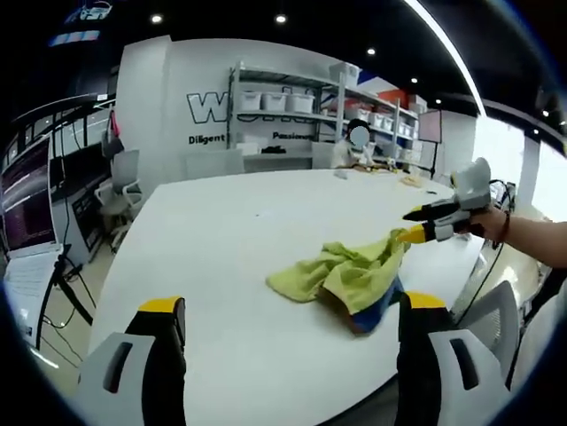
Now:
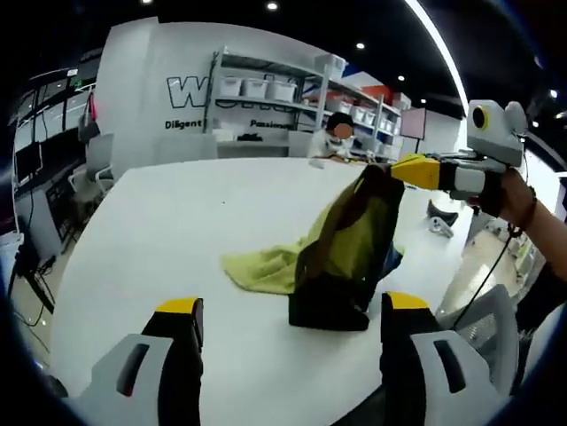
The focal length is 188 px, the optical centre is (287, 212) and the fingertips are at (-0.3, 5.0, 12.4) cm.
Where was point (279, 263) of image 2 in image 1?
[323, 272]
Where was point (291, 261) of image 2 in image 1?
[331, 269]
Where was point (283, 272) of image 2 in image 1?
[325, 279]
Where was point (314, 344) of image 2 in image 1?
[341, 343]
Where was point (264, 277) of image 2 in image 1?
[308, 286]
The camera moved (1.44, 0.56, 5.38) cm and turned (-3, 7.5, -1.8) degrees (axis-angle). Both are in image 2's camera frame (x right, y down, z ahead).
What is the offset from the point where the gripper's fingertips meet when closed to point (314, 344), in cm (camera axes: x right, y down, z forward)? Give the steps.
In image 1: (341, 343)
Lens distortion: too large to triangulate
Depth by eye: about 21.8 cm
Right of the camera: about 3.8 cm
Down from the camera: about 18.8 cm
From the fingertips = (right, down, depth) - fingertips = (3.8, 18.8, 21.8) - (-0.3, 5.0, 12.4) = (4.1, 13.8, 9.4) cm
Between the fingers? no
